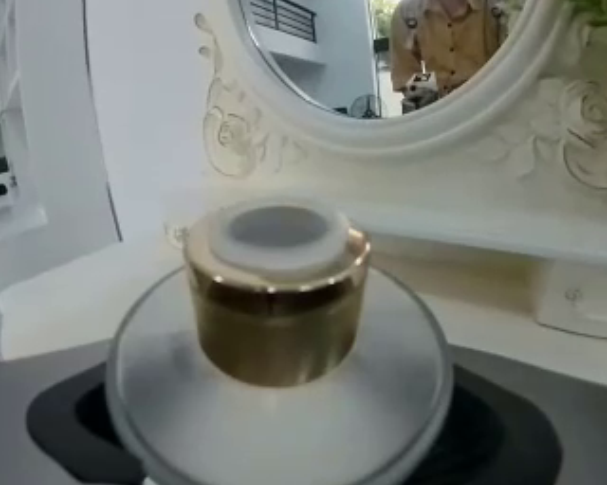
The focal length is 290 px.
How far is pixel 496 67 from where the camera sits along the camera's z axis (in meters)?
0.242

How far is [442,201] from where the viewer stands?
1.091ft

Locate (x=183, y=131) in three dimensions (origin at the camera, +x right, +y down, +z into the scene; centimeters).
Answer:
(-24.9, -22.5, 52.8)

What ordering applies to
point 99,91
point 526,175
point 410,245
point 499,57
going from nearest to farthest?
point 499,57
point 526,175
point 410,245
point 99,91

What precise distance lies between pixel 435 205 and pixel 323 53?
0.841 ft

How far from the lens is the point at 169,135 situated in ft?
1.842

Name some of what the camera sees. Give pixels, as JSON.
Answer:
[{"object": "small container", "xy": [277, 379]}]

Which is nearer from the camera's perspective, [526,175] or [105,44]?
[526,175]

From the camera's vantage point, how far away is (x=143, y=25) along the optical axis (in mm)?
485

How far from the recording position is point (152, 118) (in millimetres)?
583

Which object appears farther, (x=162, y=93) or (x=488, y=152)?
(x=162, y=93)

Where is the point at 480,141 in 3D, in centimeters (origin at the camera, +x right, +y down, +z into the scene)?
(20.2, -10.8, 28.3)

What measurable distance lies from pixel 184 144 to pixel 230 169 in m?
0.140

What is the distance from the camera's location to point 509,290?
286 millimetres

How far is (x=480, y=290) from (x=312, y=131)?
0.297 m

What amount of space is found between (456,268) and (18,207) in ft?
5.861

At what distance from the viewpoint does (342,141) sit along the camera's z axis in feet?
1.212

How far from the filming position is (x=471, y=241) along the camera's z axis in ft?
0.756
